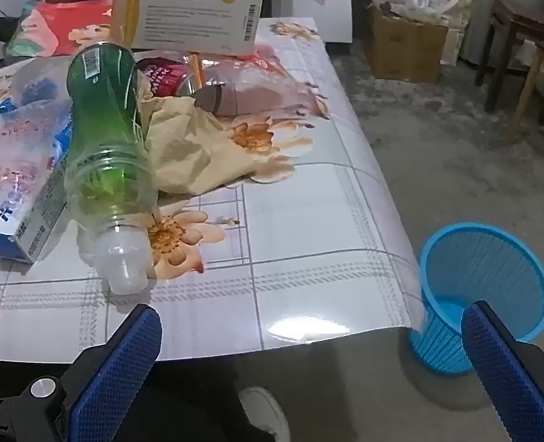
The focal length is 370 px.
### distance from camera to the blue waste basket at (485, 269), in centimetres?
About 65.2 cm.

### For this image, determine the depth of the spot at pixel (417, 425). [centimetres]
About 58.9 cm.

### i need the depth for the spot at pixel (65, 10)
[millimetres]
About 351 mm.

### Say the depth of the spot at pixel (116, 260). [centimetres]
About 22.0 cm.

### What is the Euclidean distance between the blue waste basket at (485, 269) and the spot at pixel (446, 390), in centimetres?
About 25.7 cm.

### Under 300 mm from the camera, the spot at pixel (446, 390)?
No.

